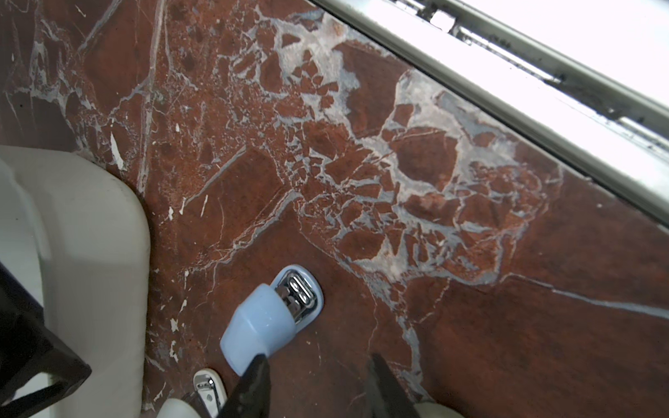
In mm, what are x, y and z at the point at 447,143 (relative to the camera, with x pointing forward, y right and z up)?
(111, 43, 24)

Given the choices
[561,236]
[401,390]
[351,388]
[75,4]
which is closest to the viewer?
[401,390]

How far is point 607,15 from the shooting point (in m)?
0.089

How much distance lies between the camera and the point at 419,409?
4.99 inches

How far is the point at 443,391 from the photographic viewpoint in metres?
0.125

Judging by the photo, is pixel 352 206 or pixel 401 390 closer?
pixel 401 390

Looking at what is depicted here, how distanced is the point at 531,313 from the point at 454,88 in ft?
0.270

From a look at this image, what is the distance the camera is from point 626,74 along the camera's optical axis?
0.089m

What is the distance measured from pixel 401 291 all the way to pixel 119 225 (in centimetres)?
17.7

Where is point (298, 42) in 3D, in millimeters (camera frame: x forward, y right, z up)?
(132, -18, 73)

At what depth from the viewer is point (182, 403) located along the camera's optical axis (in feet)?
0.547

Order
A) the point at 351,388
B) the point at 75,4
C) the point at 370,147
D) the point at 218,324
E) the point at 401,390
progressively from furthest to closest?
1. the point at 75,4
2. the point at 218,324
3. the point at 351,388
4. the point at 370,147
5. the point at 401,390

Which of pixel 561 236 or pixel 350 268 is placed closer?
pixel 561 236

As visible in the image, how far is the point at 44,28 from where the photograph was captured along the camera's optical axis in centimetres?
23.4

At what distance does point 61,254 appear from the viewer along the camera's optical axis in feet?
0.468

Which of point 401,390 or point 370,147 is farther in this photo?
point 370,147

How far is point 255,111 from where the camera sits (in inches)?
5.81

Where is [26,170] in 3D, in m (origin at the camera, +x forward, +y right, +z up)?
(0.151, -0.177, 0.021)

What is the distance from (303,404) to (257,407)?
0.327 feet

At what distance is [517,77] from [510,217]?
0.045m

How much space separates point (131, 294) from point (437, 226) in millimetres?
207

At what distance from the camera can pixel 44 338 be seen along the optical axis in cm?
11.1
